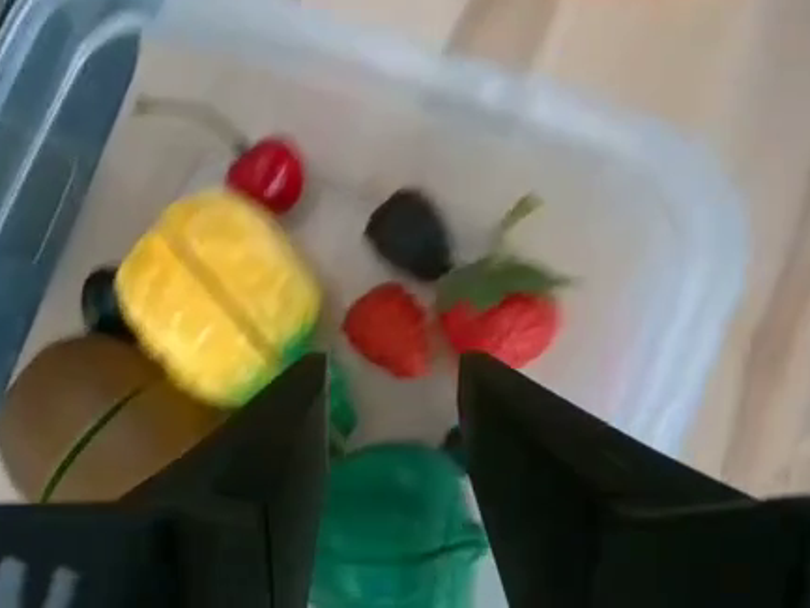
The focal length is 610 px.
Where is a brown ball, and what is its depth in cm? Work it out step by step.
Pixel: (79, 425)
Opposite edges: (12, 478), (160, 367)
Size in the image = sqrt((160 - 12)^2 + (478 - 367)^2) = 185 px
Physical size ≈ 4.9 cm
Distance from the camera = focal length * physical size / size in the image = 610 * 4.9 / 185 = 16.2 cm
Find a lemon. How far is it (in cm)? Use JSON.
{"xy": [216, 294], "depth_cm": 15.0}
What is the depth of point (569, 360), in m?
0.178
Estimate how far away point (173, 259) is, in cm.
15.1
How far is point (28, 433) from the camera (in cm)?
15.7
